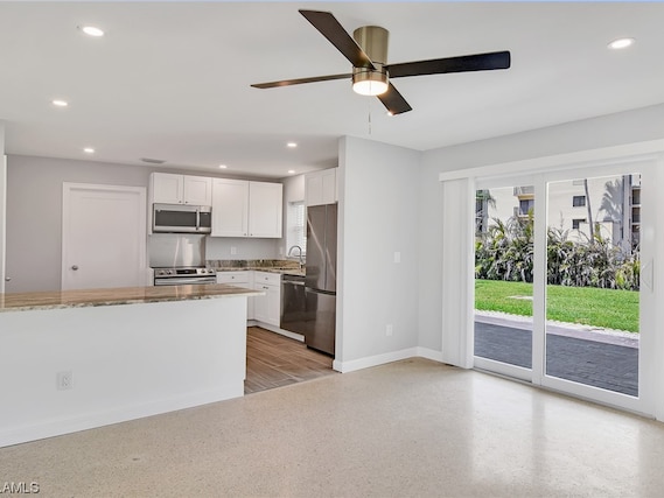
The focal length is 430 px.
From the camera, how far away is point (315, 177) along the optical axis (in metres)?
5.38

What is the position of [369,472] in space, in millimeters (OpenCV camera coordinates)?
(216, 1294, 2481)

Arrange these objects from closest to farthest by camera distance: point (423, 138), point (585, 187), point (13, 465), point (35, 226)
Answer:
point (13, 465)
point (585, 187)
point (423, 138)
point (35, 226)

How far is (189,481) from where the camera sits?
2377mm

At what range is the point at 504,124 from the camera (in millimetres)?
3880

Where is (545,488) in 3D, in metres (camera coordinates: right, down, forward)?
(1.16, 1.30, 2.33)

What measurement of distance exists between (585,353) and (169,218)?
5400 mm

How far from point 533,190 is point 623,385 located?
1.86m

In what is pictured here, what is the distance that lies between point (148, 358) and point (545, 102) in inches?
142

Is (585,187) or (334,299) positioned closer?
(585,187)

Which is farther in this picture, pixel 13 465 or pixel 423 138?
pixel 423 138

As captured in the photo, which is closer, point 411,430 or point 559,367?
point 411,430

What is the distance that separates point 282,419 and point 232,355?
79 centimetres

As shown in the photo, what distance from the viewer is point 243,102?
3.44 m

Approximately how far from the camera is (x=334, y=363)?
4.50 m

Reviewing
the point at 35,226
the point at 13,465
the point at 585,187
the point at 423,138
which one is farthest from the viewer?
the point at 35,226

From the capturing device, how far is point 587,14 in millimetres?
2048

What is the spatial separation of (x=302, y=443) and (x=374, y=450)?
468 mm

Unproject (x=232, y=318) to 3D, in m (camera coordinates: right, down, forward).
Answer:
(-0.86, 0.61, 3.73)

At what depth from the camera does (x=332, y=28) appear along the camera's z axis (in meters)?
1.73

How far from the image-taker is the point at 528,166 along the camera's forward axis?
405 centimetres

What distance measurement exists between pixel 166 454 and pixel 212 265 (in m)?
4.52

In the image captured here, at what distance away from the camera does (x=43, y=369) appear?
2904mm
